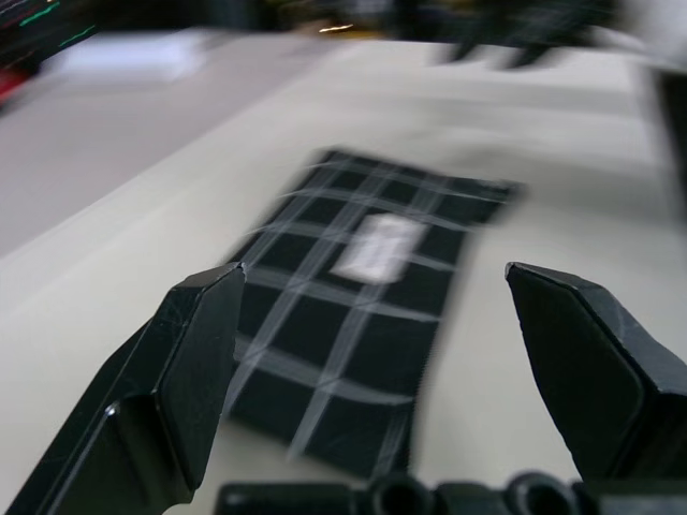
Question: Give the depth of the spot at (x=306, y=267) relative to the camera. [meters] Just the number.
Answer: 0.238

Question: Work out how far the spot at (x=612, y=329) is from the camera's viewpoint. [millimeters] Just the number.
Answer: 68

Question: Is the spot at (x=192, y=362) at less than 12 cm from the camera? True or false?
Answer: true

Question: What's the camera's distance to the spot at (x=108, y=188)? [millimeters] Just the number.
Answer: 319

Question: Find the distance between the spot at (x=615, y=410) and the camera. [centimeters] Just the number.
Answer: 6.5

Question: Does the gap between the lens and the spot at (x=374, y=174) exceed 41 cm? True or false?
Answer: false

